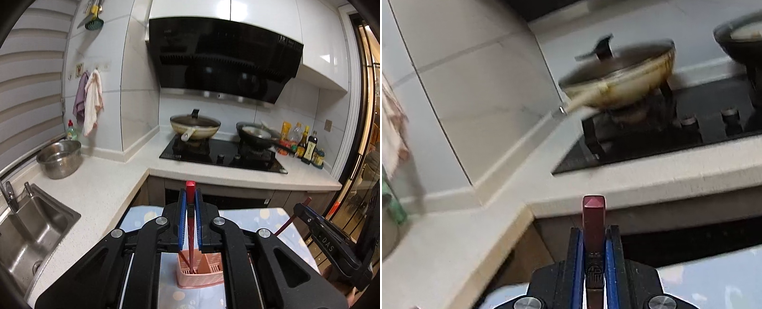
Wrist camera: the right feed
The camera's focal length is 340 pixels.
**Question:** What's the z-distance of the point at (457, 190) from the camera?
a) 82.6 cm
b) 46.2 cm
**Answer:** a

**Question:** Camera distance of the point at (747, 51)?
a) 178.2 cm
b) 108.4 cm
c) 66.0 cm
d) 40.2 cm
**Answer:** c

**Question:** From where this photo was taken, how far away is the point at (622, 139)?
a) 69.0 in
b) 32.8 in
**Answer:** b

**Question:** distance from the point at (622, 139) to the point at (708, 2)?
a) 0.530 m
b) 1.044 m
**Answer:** a

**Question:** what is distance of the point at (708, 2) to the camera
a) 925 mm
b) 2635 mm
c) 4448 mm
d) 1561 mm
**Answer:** a

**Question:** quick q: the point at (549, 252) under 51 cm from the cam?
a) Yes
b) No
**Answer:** b

